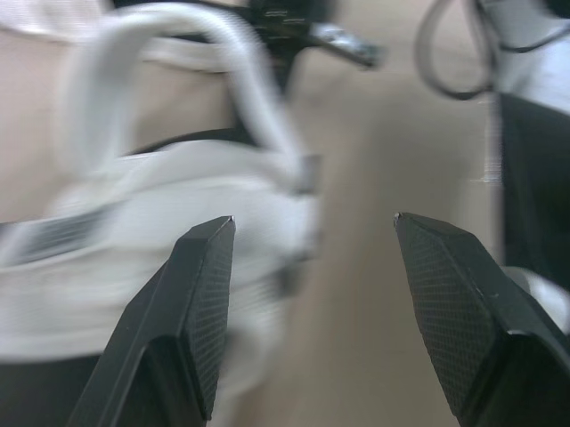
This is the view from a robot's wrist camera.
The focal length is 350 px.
depth reading for the spot at column 194, row 309: 6.3 cm
farther object (the spot at column 451, row 312 | the spot at column 228, row 253): the spot at column 228, row 253
the spot at column 118, row 334 depth value: 6.1 cm
estimated 3D distance, the spot at column 228, row 253 to the spot at column 473, row 264: 5.7 cm
depth of the spot at column 212, row 386: 7.2 cm
dist the spot at column 212, row 386 to the spot at column 194, row 309: 2.0 cm
